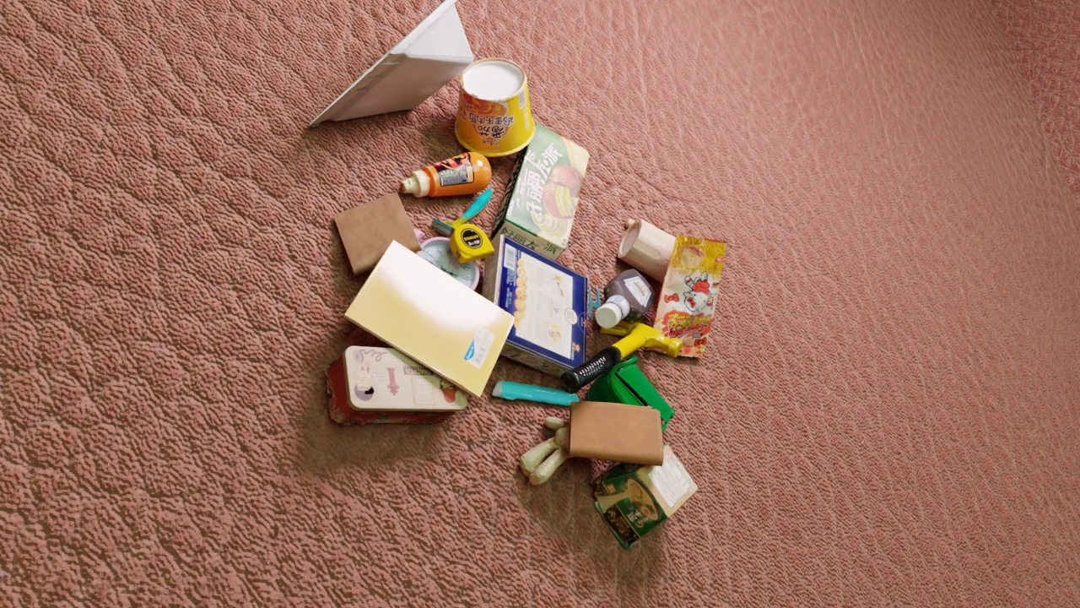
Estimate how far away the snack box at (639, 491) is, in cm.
112.4
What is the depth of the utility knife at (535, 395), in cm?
116.0
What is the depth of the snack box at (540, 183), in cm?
131.5
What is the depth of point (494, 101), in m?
1.229
